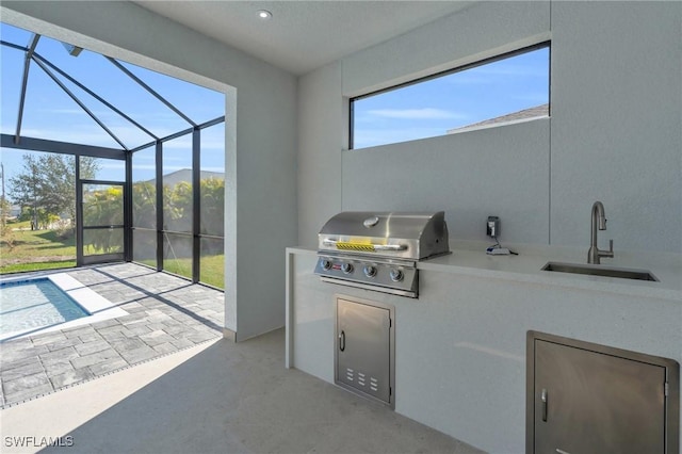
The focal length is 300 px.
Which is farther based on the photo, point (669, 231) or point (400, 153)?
point (400, 153)

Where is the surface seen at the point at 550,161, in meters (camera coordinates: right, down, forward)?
(1.46, -0.46, 2.12)

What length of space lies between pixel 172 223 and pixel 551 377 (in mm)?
6412

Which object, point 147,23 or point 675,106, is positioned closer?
point 675,106

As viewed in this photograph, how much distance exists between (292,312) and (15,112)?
6705 mm

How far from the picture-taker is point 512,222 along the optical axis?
7.48 ft

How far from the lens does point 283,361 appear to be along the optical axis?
8.93 feet

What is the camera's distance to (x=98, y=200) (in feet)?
23.9

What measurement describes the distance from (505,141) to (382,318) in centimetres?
161

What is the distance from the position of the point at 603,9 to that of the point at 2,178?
913 cm

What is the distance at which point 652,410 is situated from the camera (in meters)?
1.26

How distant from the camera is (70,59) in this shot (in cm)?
443

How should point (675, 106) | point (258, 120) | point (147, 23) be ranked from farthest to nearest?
point (258, 120), point (147, 23), point (675, 106)

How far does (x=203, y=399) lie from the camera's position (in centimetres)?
215

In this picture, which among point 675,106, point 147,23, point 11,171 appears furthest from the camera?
point 11,171

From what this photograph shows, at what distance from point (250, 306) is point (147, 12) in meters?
2.80

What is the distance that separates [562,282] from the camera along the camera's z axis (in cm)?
139

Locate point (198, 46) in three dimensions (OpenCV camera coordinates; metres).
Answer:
(-1.31, -1.66, 2.80)

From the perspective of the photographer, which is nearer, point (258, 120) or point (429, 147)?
point (429, 147)

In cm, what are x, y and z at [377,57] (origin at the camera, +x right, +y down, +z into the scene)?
(36, -167, 298)

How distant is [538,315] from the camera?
1508 mm

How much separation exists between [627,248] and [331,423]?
2130 mm

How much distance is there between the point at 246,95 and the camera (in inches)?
126
